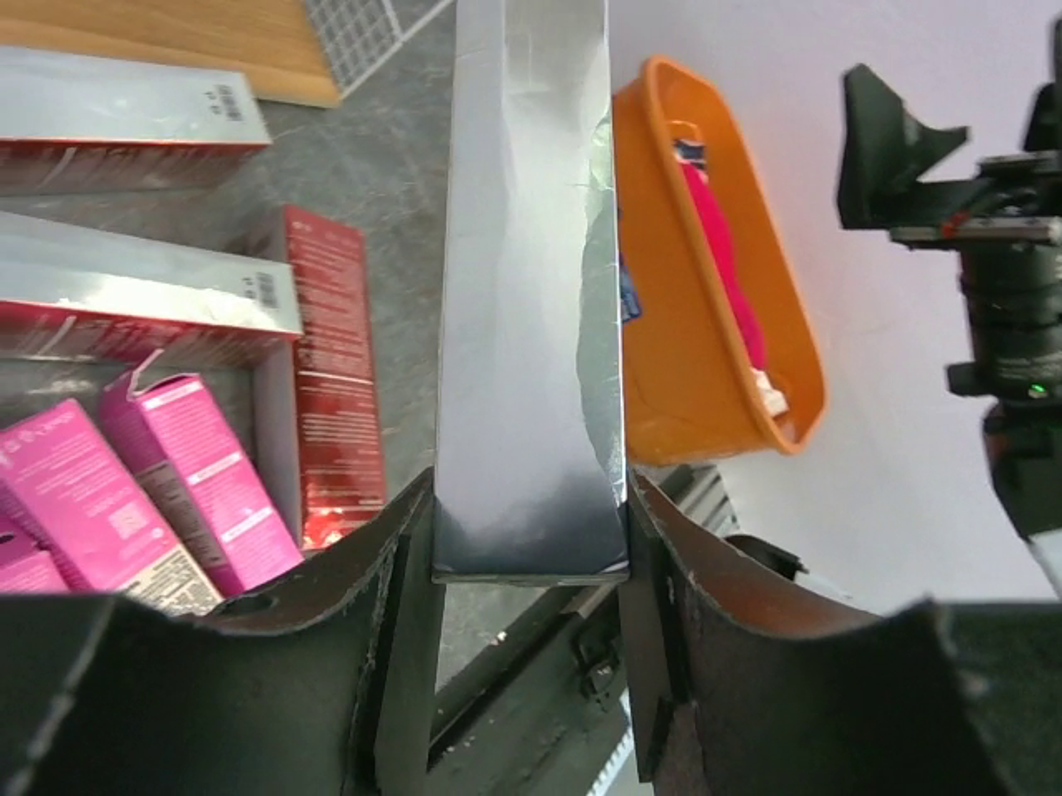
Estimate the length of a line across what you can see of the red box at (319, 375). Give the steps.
True span ≈ 6.5 cm
Edge pixels: (254, 381), (373, 371)
Span in pixels = sqrt((373 - 254)^2 + (381 - 371)^2) = 119 px
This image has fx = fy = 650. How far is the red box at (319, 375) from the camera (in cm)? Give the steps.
Depth = focal length * true span / span in pixels = 650 * 6.5 / 119 = 35.5 cm
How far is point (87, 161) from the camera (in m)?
0.287
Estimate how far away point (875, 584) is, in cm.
79.0
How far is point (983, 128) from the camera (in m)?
0.631
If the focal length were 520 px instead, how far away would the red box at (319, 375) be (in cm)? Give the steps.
Depth = focal length * true span / span in pixels = 520 * 6.5 / 119 = 28.4 cm
